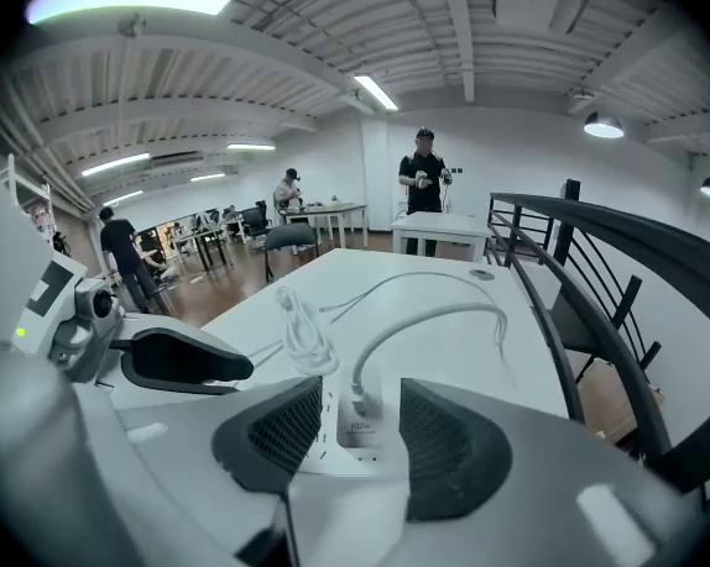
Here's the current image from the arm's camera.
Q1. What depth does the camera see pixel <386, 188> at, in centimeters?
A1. approximately 348.1 centimeters

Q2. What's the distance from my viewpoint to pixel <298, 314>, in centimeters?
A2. approximately 33.0 centimeters

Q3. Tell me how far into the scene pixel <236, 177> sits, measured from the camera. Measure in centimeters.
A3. approximately 512.7 centimeters

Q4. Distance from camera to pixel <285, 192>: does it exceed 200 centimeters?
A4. yes

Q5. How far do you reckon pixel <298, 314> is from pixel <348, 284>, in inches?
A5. approximately 6.0 inches

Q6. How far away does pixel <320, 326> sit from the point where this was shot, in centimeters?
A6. approximately 31.3 centimeters

